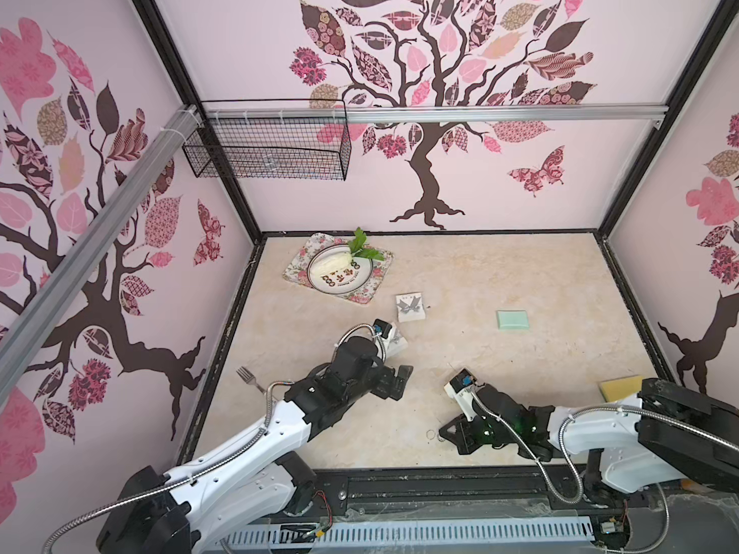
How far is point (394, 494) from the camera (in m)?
0.76
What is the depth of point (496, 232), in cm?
122.4
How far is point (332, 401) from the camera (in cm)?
58.3
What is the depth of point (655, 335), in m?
1.04
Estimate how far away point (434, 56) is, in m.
0.86
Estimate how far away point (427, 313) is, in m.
1.02
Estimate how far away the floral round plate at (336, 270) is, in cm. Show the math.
Opposite edges: (318, 288), (353, 253)
Actual size ≈ 14.7 cm
Size in the image = sqrt((353 - 318)^2 + (288 - 253)^2) = 49 px
Focal length ≈ 370 px
Distance = focal length * actual size / size in the image = 370 * 14.7 / 49 = 111.0 cm
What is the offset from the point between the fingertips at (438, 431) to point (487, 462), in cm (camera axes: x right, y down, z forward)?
10.4, 5.5, -2.3
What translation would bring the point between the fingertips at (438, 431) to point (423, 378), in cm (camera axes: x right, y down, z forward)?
-3.1, -8.9, 9.6
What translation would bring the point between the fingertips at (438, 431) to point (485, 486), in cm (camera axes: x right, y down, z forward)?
9.6, 9.4, -4.5
